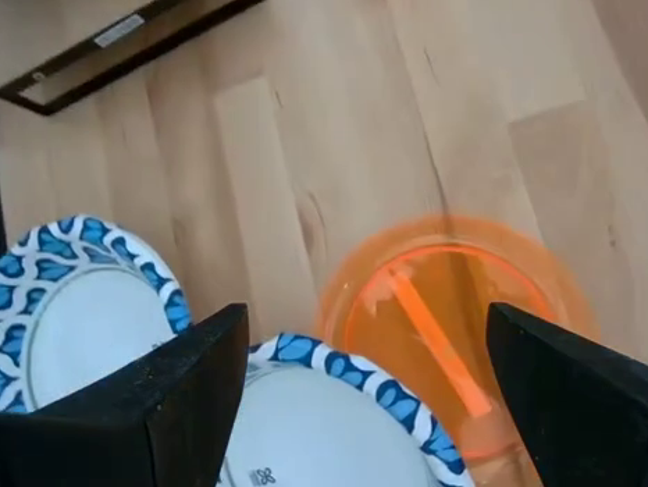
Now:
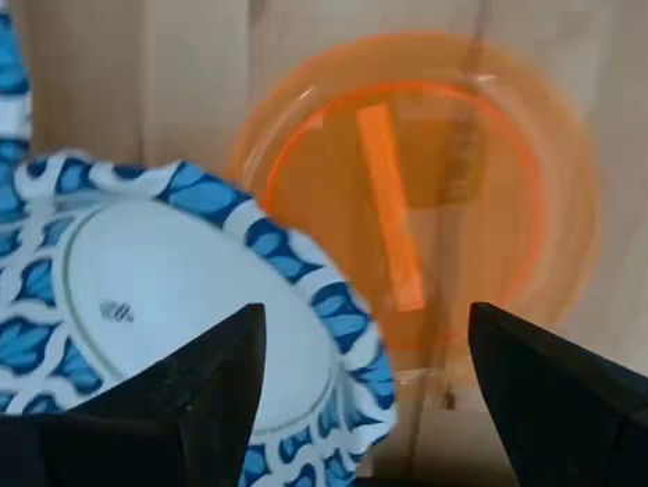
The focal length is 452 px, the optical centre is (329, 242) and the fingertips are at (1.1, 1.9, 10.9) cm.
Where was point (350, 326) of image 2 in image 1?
[407, 409]
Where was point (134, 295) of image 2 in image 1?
[270, 458]
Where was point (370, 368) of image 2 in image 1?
[432, 439]
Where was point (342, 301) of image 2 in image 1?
[395, 391]
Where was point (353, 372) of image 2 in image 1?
[422, 446]
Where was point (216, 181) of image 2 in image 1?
[303, 338]
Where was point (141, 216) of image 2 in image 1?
[274, 387]
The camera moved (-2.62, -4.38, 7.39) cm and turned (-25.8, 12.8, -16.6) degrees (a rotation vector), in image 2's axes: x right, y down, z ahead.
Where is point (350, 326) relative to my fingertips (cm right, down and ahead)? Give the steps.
In image 1: (407, 409)
Lens distortion: small
Corrected for the turn = (407, 409) rotated by (25.8, -12.8, 16.6) degrees = (284, 200)
Disparity in y = 200 - 326 = -126 px
Pixels from centre = 200 - 242 = -42 px
Depth = (focal length · move down - pixels from centre · move ahead) / disparity = (452 · (-4.38) - (-42) · 7.39) / (-126) = (-1979.76 - (-310.38)) / (-126) = -1669.38 / (-126) = 13.2 cm
Right of the camera = (x - centre x) · depth / focal length = (350 - 329) · 13.2 / 452 = 0.6 cm
Down from the camera = (y - centre y) · depth / focal length = (326 - 242) · 13.2 / 452 = 2.5 cm
From the fingertips = (right, down, depth) - fingertips = (0.6, 2.5, 13.2) - (1.1, 1.9, 10.9) = (-0.5, 0.6, 2.3) cm
Would closing now pinch that exact spot? no
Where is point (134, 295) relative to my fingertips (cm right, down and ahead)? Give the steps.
In image 1: (270, 458)
Lens distortion: small
Corrected for the turn = (270, 458) rotated by (25.8, -12.8, 16.6) degrees = (143, 209)
Disparity in y = 209 - 295 = -86 px
Pixels from centre = 209 - 242 = -33 px
Depth = (focal length · move down - pixels from centre · move ahead) / disparity = (452 · (-4.38) - (-33) · 7.39) / (-86) = (-1979.76 - (-243.87)) / (-86) = -1735.89 / (-86) = 20.2 cm
Right of the camera = (x - centre x) · depth / focal length = (134 - 329) · 20.2 / 452 = -8.7 cm
Down from the camera = (y - centre y) · depth / focal length = (295 - 242) · 20.2 / 452 = 2.4 cm
From the fingertips = (right, down, depth) - fingertips = (-8.7, 2.4, 20.2) - (1.1, 1.9, 10.9) = (-9.8, 0.5, 9.3) cm
Would closing now pinch that exact spot? no
